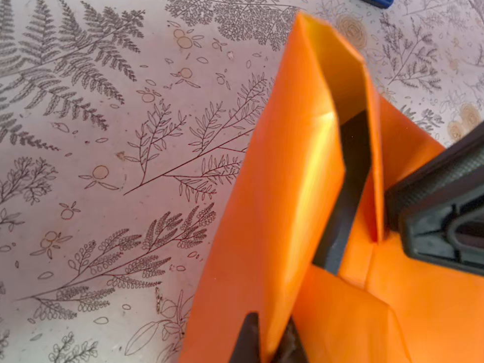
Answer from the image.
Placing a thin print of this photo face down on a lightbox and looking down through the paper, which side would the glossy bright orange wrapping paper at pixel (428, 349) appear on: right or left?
left
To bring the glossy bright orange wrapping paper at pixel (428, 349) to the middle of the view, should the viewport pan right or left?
right
